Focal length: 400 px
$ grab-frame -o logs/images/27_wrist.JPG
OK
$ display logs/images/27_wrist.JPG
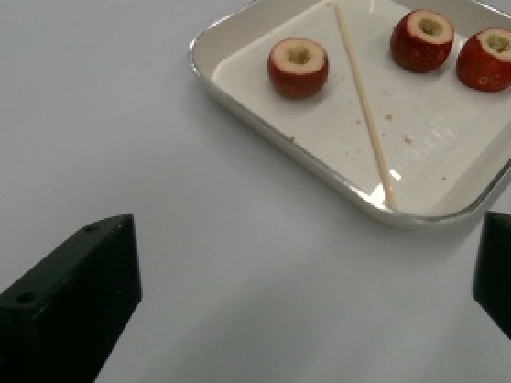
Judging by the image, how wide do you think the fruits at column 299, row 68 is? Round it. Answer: 1 inch
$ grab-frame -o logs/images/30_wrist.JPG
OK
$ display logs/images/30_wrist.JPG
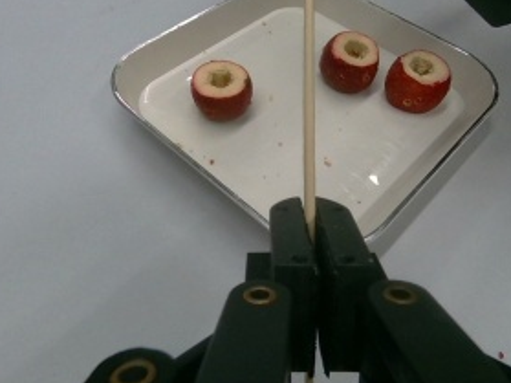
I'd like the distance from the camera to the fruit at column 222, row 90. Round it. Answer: 7 inches
